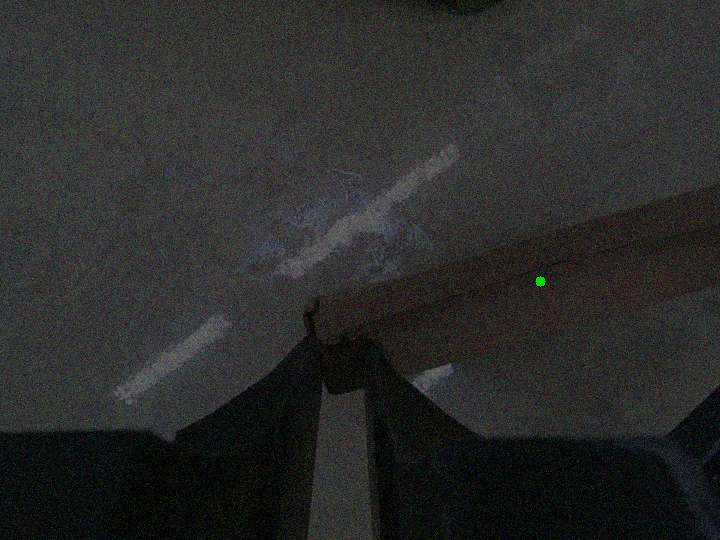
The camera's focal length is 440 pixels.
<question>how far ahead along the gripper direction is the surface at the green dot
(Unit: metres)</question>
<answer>0.021</answer>
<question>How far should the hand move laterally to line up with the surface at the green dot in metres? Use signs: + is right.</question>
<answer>+0.070</answer>
